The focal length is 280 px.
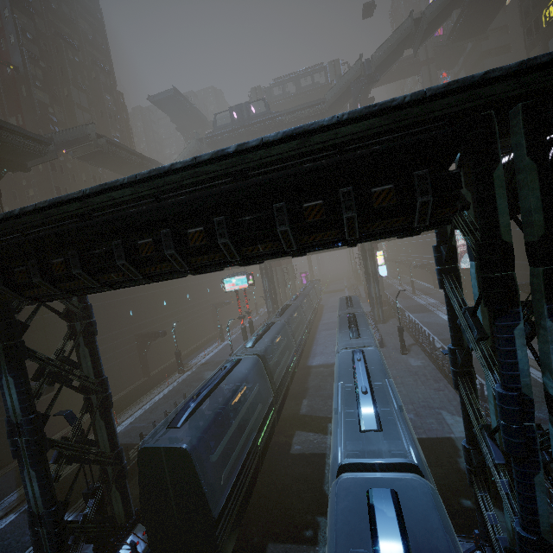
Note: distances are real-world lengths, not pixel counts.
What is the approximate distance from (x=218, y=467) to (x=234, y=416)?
2.21 metres

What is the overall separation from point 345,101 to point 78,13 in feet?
149

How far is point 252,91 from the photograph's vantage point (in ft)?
182

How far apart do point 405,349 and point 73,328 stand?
23.8m

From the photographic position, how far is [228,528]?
9766mm

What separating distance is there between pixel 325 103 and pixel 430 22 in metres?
15.3

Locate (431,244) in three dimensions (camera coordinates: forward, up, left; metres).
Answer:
(51.09, 5.99, -28.66)

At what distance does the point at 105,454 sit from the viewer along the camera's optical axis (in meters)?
11.2

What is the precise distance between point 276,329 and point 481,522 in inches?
701

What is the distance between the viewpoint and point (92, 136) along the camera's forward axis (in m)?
29.8

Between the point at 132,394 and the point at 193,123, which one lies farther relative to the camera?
the point at 193,123

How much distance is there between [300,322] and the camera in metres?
32.8

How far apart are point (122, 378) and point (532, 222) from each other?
32.7 metres

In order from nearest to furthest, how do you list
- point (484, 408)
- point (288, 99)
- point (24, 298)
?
point (24, 298) → point (484, 408) → point (288, 99)

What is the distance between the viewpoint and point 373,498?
5.42 meters

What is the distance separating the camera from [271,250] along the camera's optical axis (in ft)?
21.0

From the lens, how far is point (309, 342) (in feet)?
118

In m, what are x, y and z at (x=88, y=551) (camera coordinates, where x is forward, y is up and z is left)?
(11.02, -10.96, 7.49)

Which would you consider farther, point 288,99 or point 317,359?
point 288,99

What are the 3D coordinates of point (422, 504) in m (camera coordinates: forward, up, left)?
(6.12, -5.04, -3.22)

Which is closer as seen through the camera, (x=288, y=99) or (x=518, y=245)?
(x=518, y=245)

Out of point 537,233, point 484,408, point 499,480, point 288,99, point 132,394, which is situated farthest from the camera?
point 288,99

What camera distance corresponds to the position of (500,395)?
217 inches
